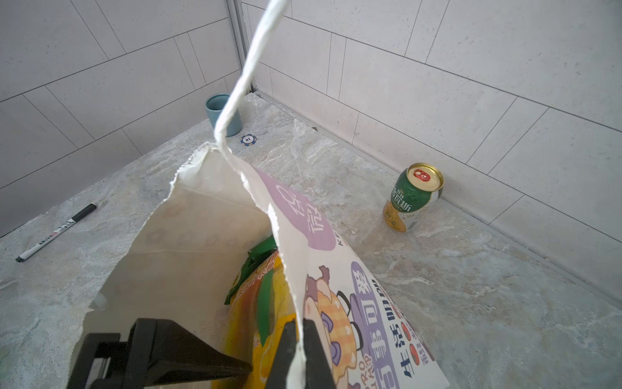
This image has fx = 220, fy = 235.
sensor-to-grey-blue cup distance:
55.8 cm
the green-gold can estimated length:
11.8 cm
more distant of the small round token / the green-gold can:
the small round token
